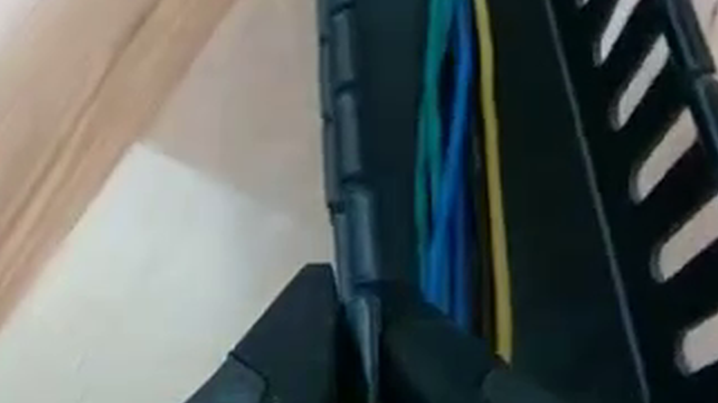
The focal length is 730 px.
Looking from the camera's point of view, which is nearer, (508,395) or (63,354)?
(508,395)

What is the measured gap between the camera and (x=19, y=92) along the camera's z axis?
13.2 centimetres

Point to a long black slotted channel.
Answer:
(629,97)

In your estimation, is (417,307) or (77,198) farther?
(77,198)

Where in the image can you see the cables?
(452,144)

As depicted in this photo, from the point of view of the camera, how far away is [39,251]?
12.1cm

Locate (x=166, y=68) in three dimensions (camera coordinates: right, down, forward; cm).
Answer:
(-3.9, -2.7, 14.2)

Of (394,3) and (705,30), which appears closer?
(394,3)

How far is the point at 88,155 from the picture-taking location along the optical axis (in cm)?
13.0

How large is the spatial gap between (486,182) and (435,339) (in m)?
0.07

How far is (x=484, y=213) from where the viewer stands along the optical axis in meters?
0.15

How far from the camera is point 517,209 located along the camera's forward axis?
0.489 ft

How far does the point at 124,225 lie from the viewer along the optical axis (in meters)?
0.13

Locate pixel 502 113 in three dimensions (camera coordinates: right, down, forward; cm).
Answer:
(3.0, -1.9, 15.9)

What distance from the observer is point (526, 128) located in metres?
0.16

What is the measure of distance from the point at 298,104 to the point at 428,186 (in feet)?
0.10

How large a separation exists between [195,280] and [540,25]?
99 mm

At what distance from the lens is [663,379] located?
13.3 cm

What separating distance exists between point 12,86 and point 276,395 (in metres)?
0.10
